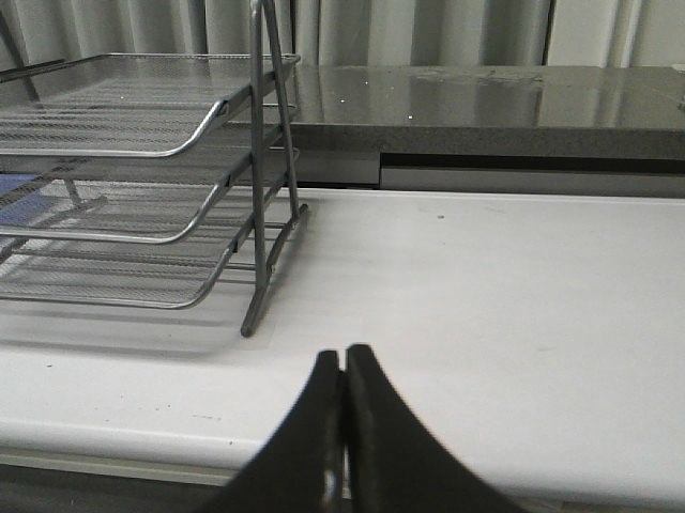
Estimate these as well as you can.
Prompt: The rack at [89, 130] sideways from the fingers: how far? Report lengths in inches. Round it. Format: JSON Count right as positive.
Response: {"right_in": -9}

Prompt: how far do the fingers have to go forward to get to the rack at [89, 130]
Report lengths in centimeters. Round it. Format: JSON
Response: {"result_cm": 36}

